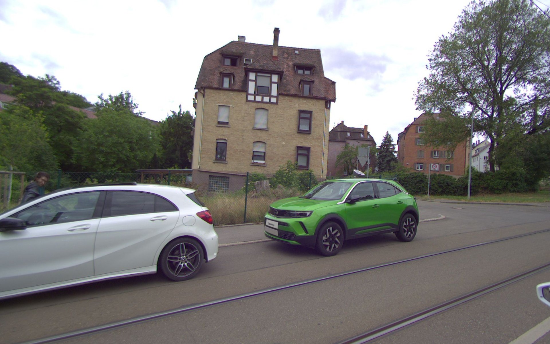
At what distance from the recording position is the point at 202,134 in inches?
992

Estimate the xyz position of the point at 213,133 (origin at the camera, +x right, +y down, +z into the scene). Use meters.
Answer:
(-5.71, -3.50, 25.28)

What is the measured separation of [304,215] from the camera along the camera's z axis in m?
5.47

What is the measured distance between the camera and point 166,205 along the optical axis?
429 centimetres

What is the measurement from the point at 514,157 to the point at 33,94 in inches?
2185

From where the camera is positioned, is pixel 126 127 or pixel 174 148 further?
pixel 174 148

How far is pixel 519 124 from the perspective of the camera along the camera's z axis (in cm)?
2665

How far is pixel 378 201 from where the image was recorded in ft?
21.3

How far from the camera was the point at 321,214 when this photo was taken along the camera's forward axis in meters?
5.59

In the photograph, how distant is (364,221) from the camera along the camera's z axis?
6169mm

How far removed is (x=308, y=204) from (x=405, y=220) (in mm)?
2935

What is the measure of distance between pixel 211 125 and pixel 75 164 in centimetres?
3572

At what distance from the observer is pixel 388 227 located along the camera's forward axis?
22.2ft

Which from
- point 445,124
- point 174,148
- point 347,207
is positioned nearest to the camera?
point 347,207

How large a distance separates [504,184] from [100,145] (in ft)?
155

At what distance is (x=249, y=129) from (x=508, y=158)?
935 inches

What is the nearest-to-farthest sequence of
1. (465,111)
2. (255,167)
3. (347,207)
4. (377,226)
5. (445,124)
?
(347,207), (377,226), (255,167), (465,111), (445,124)

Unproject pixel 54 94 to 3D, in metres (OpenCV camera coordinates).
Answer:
(-31.07, -10.70, 39.42)

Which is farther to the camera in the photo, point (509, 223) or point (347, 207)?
point (509, 223)

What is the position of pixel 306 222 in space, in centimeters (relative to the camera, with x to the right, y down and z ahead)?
(56, 89, 546)

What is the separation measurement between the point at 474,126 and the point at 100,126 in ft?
153

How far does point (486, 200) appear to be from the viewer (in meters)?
20.2
